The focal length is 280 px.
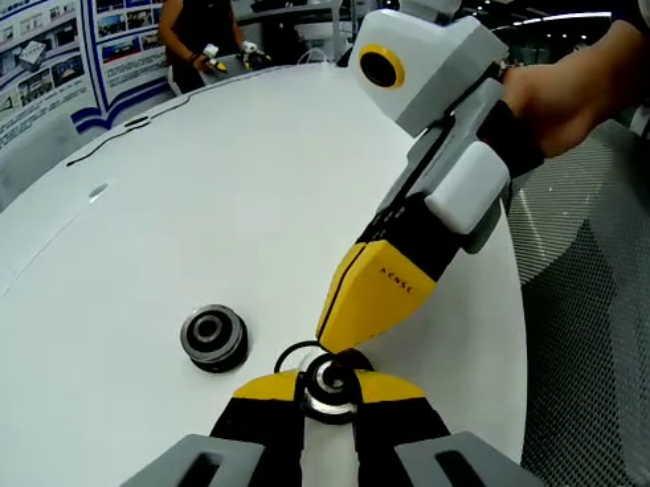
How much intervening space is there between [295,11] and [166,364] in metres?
2.443

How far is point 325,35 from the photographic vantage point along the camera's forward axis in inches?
80.83

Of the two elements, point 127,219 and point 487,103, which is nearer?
point 487,103

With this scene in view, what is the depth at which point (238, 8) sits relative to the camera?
1742 mm

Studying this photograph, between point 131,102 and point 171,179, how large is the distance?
6.793 ft

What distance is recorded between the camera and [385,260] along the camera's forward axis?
0.094 m

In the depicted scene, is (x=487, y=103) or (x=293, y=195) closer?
(x=487, y=103)

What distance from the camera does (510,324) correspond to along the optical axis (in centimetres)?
16.5

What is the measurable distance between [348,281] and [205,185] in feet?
0.976

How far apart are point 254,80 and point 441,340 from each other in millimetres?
1245

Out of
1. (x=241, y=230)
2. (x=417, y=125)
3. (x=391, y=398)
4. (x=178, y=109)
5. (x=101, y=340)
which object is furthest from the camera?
(x=178, y=109)

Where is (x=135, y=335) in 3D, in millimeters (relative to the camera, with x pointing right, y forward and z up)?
(-145, 172, -71)

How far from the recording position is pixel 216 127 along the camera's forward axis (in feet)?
1.732

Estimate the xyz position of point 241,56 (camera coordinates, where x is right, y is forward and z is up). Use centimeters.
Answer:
(-47.6, 129.6, 107.2)

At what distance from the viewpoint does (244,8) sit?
1.742m

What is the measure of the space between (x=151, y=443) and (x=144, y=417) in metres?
0.019

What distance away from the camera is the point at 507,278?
196 millimetres

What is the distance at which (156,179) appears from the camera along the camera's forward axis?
366mm

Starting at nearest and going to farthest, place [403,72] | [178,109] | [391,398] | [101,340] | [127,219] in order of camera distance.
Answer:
[391,398] < [403,72] < [101,340] < [127,219] < [178,109]

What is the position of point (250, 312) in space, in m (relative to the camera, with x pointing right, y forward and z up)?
(-0.052, 0.189, -0.049)

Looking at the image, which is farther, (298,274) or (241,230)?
(241,230)

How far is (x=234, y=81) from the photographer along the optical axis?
1104 millimetres

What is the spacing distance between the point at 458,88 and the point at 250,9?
2.657m
